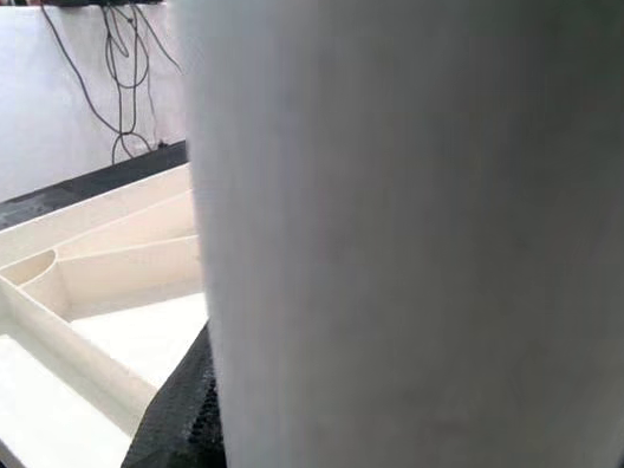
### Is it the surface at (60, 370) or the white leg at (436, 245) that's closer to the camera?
It's the white leg at (436, 245).

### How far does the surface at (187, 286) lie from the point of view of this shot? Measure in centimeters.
That's 27.3 centimeters.

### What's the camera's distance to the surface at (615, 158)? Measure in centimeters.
4.2 centimeters or so.

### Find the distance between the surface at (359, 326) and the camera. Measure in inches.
The camera is 1.9 inches from the surface at (359, 326).

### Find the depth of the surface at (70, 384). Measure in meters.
About 0.199 meters from the camera.

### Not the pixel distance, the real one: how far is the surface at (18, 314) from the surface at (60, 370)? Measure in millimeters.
Looks like 49 millimeters.

